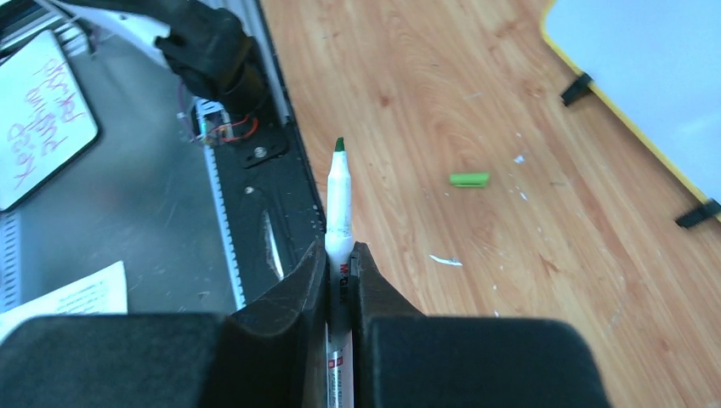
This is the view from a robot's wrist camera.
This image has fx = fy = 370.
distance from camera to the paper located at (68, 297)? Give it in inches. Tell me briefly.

Around 19.9 inches.

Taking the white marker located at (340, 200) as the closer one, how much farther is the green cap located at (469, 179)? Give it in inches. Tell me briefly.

Approximately 10.7 inches.

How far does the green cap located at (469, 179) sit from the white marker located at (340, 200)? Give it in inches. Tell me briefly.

Close to 11.8 inches.

